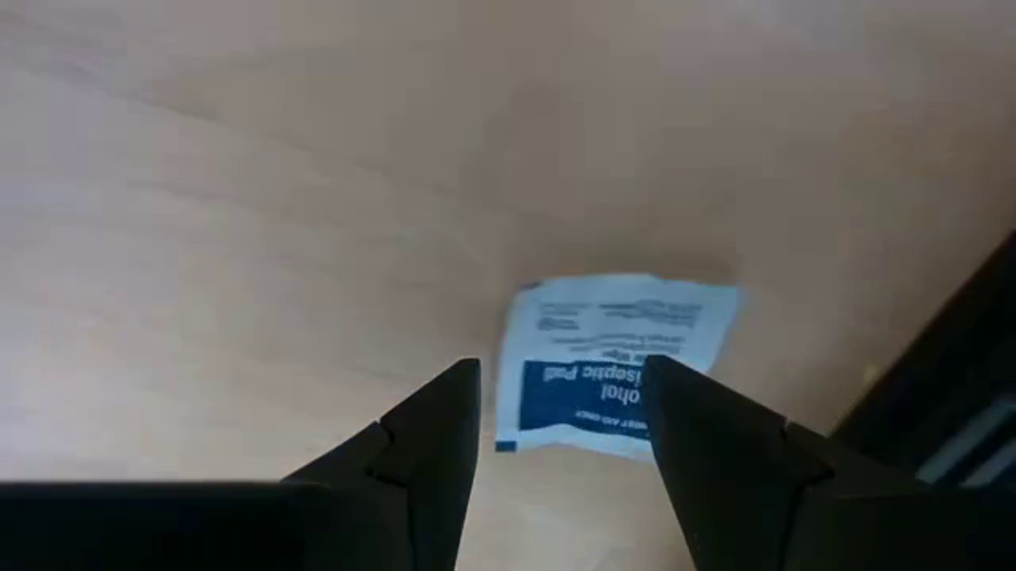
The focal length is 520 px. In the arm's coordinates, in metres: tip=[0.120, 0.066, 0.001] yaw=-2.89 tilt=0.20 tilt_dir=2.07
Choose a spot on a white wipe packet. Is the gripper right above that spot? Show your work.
White wipe packet: at (594, 322)
Going straight down, the gripper lands at: (552, 343)
Offset right in the picture: about 0.009 m
Offset up in the picture: about 0.005 m
Picture right, in the arm's axes = (cos(yaw), sin(yaw)) = (cos(-2.89), sin(-2.89)) = (-0.969, -0.249)
Picture up, in the arm's axes = (-sin(yaw), cos(yaw)) = (0.249, -0.969)
Move = offset right * picture right + offset up * picture up = 0.009 * (-0.969, -0.249) + 0.005 * (0.249, -0.969) = (-0.007, -0.007) m
Target = tip + move = (0.120, 0.066) + (-0.007, -0.007) = (0.113, 0.059) m
Length of the move = sqrt((-0.007)^2 + (-0.007)^2) = 0.010 m
Lined up (within 0.02 m)? 0.010 < 0.02, so yes
